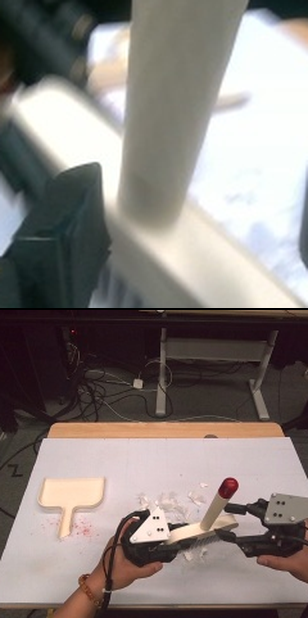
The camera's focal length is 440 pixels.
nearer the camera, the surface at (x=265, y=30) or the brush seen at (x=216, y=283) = brush seen at (x=216, y=283)
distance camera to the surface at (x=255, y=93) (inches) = 19.4
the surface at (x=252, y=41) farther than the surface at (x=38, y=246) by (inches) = 20.6
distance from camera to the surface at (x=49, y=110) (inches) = 6.3
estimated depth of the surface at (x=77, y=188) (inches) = 3.4
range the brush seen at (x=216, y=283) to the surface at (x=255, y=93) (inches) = 16.2
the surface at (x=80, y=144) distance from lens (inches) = 6.0
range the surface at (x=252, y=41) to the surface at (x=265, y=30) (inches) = 1.7
